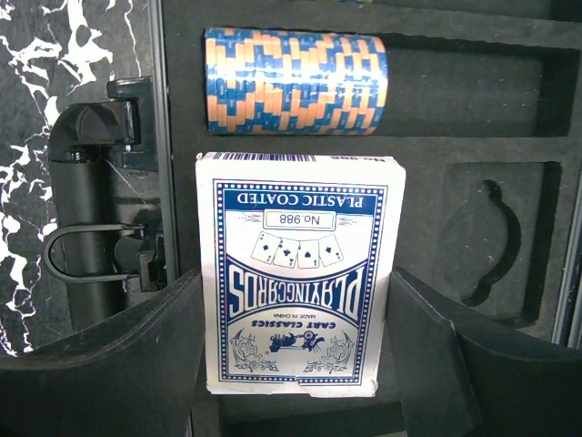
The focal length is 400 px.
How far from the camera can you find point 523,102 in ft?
0.667

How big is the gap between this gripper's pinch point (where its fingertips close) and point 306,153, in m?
0.052

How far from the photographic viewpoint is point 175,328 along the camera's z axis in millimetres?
103

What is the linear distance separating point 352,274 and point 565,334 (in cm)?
16.5

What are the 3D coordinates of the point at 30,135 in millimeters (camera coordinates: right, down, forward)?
(-126, -40, 193)

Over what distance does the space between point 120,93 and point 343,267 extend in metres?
0.108

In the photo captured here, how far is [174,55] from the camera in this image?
5.88 inches

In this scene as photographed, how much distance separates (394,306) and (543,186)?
0.447 ft

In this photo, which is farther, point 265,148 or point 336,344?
point 265,148

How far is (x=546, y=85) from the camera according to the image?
0.653ft

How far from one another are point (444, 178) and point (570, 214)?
0.079 meters

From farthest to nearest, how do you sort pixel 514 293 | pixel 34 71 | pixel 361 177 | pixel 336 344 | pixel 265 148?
pixel 514 293 → pixel 34 71 → pixel 265 148 → pixel 336 344 → pixel 361 177

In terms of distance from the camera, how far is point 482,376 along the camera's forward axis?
0.064 m

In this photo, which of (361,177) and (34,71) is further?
(34,71)

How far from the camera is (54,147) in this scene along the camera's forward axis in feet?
0.593

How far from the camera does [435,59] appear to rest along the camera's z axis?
7.44 inches

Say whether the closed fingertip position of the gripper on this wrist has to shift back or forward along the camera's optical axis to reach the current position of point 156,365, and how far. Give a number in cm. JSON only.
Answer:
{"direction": "back", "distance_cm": 6.0}

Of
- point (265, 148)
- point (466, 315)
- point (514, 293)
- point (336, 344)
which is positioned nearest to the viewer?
point (466, 315)

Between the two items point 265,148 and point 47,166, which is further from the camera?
point 47,166

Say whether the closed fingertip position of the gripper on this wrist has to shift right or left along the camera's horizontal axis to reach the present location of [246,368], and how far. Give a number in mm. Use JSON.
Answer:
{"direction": "left", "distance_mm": 19}

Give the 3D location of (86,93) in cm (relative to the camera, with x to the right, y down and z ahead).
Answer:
(-9.9, -6.1, 19.3)

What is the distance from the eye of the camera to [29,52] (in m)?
0.186

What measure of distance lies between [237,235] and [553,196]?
6.68 inches

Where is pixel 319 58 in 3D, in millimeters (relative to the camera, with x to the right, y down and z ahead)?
(11, -58, 143)

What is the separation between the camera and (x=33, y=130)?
19.3cm

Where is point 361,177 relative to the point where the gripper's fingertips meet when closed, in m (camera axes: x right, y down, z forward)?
(0.019, -0.033, -0.028)

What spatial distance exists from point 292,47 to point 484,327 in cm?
11.2
